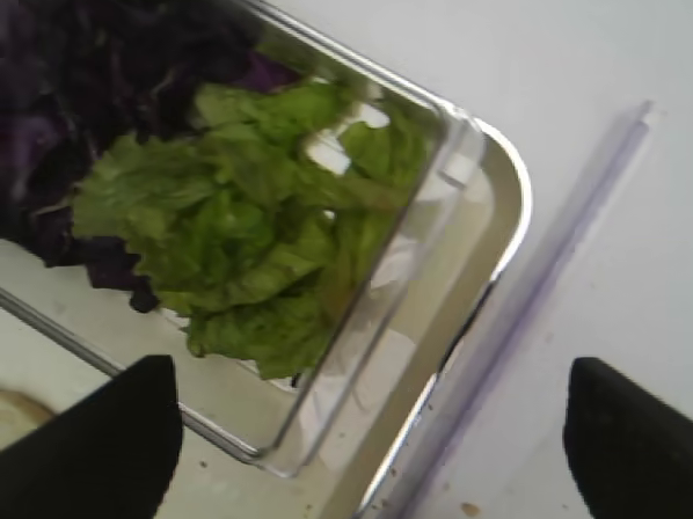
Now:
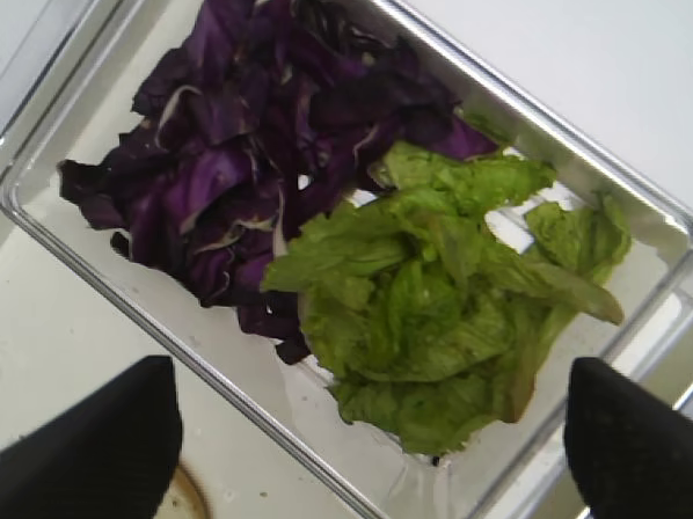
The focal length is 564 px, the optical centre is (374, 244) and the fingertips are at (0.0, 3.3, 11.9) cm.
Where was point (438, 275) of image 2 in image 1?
[249, 201]
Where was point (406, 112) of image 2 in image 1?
[200, 53]
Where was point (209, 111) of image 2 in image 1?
[15, 78]
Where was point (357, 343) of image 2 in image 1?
[186, 277]
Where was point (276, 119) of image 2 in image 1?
[82, 78]
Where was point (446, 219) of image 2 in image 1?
[247, 147]
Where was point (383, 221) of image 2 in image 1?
[170, 153]
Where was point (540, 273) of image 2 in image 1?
[348, 187]
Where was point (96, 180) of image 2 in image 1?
out of view
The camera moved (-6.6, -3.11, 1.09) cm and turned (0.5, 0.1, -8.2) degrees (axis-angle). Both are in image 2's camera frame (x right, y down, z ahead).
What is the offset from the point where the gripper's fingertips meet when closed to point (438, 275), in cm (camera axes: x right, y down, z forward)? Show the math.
In image 1: (249, 201)
Lens distortion: small
With the camera's turn undone = (249, 201) rotated by (-0.5, -0.1, 8.2) degrees = (255, 188)
Shift in x = 255 - 438 = -183 px
Pixels from centre = 255 - 374 = -119 px
Depth = (focal length * move right - pixels from centre * move ahead) / shift = (564 * (-6.6) - (-119) * 1.09) / (-183) = (-3722.4 - (-129.71)) / (-183) = -3592.69 / (-183) = 19.6 cm
Right of the camera = (x - centre x) * depth / focal length = (438 - 374) * 19.6 / 564 = 2.2 cm
Down from the camera = (y - centre y) * depth / focal length = (275 - 244) * 19.6 / 564 = 1.1 cm
From the fingertips = (right, down, depth) - fingertips = (2.2, 1.1, 19.6) - (0.0, 3.3, 11.9) = (2.2, -2.2, 7.7) cm
Would the fingertips close on that exact spot? no
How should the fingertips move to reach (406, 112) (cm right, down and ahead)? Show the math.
In image 1: (200, 53)
Lens distortion: small
With the camera's turn undone = (200, 53) rotated by (-0.5, -0.1, 8.2) degrees = (228, 36)
Shift in x = 228 - 406 = -178 px
Pixels from centre = 228 - 374 = -146 px
Depth = (focal length * move right - pixels from centre * move ahead) / shift = (564 * (-6.6) - (-146) * 1.09) / (-178) = (-3722.4 - (-159.14)) / (-178) = -3563.26 / (-178) = 20.0 cm
Right of the camera = (x - centre x) * depth / focal length = (406 - 374) * 20.0 / 564 = 1.1 cm
Down from the camera = (y - centre y) * depth / focal length = (112 - 244) * 20.0 / 564 = -4.7 cm
From the fingertips = (right, down, depth) - fingertips = (1.1, -4.7, 20.0) - (0.0, 3.3, 11.9) = (1.1, -8.0, 8.1) cm
Would the fingertips close on that exact spot? no
